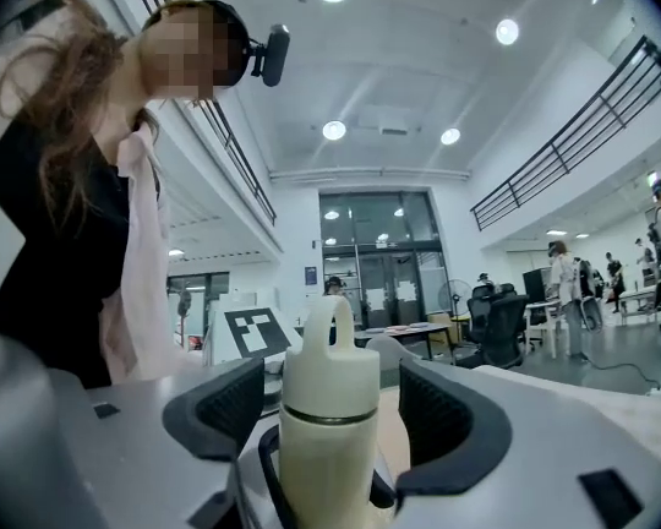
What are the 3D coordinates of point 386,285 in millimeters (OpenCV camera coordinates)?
(1454, 556, 4690)

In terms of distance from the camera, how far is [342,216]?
5.152 meters

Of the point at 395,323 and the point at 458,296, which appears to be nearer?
the point at 458,296

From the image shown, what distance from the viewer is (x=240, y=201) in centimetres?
238.5

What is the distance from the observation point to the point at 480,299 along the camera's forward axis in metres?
2.066

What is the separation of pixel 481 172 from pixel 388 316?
5.040 meters

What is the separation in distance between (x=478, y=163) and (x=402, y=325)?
209.46 inches

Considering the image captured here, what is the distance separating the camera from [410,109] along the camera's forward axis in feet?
11.348

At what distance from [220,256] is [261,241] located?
2.144 meters

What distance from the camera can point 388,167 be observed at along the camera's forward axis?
4.946 metres

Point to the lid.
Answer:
(332, 364)

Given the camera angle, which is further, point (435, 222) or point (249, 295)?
point (435, 222)

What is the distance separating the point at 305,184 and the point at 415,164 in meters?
3.431

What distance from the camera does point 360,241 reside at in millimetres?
4963

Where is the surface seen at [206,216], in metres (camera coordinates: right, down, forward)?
(-2.009, -0.795, 2.619)

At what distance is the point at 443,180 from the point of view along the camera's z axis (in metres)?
5.214

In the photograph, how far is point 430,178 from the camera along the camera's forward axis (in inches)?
205.09

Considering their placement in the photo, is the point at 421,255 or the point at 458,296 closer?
the point at 458,296
